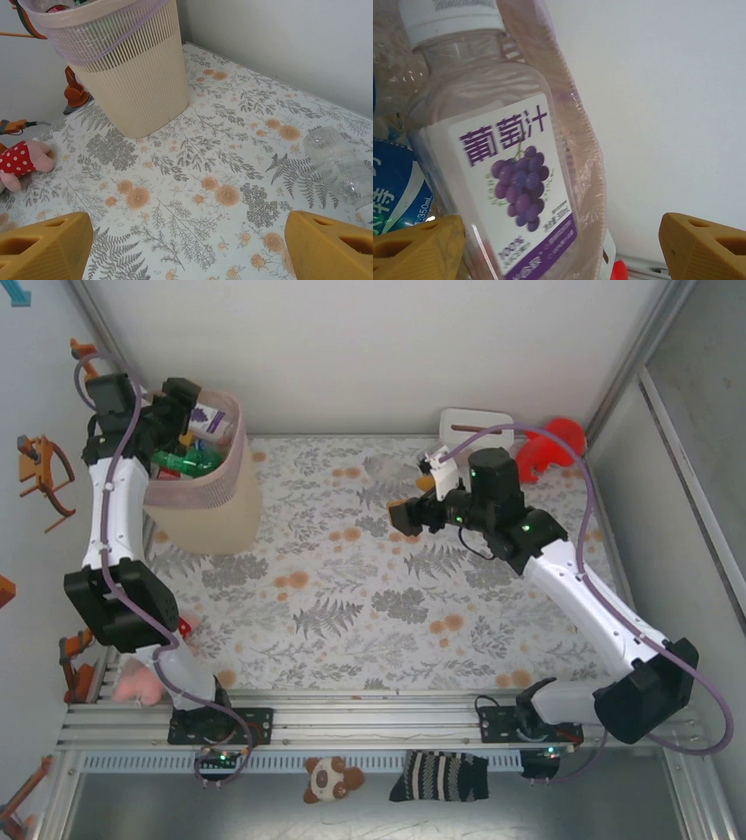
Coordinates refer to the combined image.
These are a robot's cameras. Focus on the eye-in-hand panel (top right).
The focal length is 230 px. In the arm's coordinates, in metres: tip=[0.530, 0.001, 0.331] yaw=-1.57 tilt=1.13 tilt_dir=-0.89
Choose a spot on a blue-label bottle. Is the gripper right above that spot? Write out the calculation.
Blue-label bottle: at (393, 189)
Where the gripper would land: (510, 219)
Gap right in the picture ~ -0.029 m
Gap up in the picture ~ 0.015 m
Picture right, in the arm's axes = (cos(yaw), sin(yaw)) = (cos(-1.57), sin(-1.57)) = (0.001, -1.000)
Picture up, in the arm's axes = (-sin(yaw), cos(yaw)) = (1.000, 0.001)
Move = gap right * picture right + gap up * picture up = -0.029 * (0.001, -1.000) + 0.015 * (1.000, 0.001) = (0.015, 0.029) m
Target = tip + move = (0.530, 0.001) + (0.015, 0.029) = (0.545, 0.030) m
Length of the move = sqrt(0.015**2 + 0.029**2) = 0.033 m
Lined up (within 0.02 m)? 0.033 >= 0.02, so no
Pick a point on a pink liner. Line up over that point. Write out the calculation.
Pink liner: at (586, 158)
Where the gripper would land: (510, 219)
Gap right in the picture ~ 0.075 m
Gap up in the picture ~ 0.034 m
Picture right, in the arm's axes = (cos(yaw), sin(yaw)) = (cos(-1.57), sin(-1.57)) = (0.001, -1.000)
Picture up, in the arm's axes = (-sin(yaw), cos(yaw)) = (1.000, 0.001)
Move = gap right * picture right + gap up * picture up = 0.075 * (0.001, -1.000) + 0.034 * (1.000, 0.001) = (0.034, -0.075) m
Target = tip + move = (0.530, 0.001) + (0.034, -0.075) = (0.564, -0.074) m
Length of the move = sqrt(0.034**2 + (-0.075)**2) = 0.082 m
Already lined up (within 0.02 m)? 0.082 >= 0.02, so no
